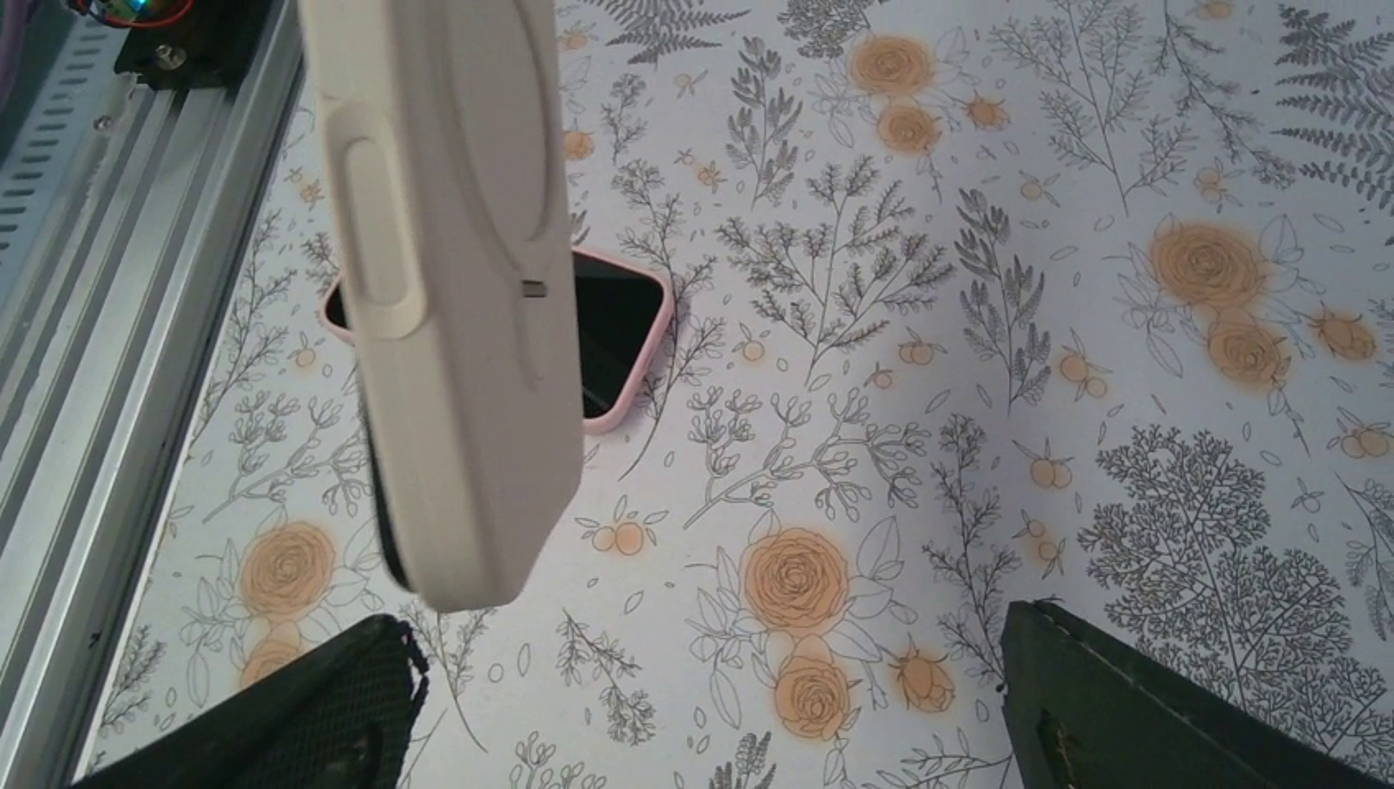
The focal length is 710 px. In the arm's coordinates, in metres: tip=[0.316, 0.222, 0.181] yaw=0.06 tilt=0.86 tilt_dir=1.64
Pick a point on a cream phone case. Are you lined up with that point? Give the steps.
Cream phone case: pixel (433, 69)
Spot straight below the gripper: (729, 688)
Offset right in the picture ≈ -0.033 m
Offset up in the picture ≈ 0.065 m
Picture right, in the arm's axes = (cos(yaw), sin(yaw)) = (cos(0.06), sin(0.06)) = (0.998, 0.060)
Picture up, in the arm's axes = (-sin(yaw), cos(yaw)) = (-0.060, 0.998)
Move = offset right * picture right + offset up * picture up = -0.033 * (0.998, 0.060) + 0.065 * (-0.060, 0.998) = (-0.037, 0.063) m
Target = tip + move = (0.316, 0.222) + (-0.037, 0.063) = (0.279, 0.285) m
Length of the move = sqrt((-0.037)^2 + 0.063^2) = 0.073 m
Lined up (within 0.02 m)? 0.073 >= 0.02, so no
